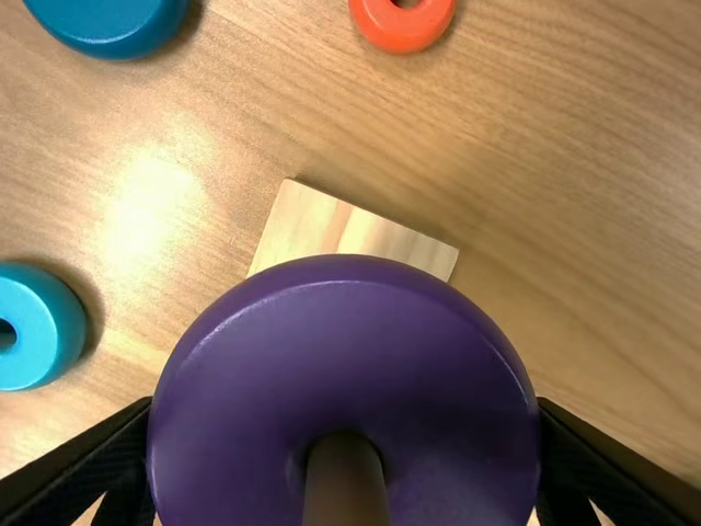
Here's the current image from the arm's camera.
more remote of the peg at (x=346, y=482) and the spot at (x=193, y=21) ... the spot at (x=193, y=21)
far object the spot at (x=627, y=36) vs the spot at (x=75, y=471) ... the spot at (x=627, y=36)
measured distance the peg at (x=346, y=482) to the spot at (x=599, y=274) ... 0.193 m
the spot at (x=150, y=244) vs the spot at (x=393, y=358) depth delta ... 0.122 m
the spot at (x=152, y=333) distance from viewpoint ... 0.212 m
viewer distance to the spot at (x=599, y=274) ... 0.210 m
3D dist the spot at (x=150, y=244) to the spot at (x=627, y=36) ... 0.237 m
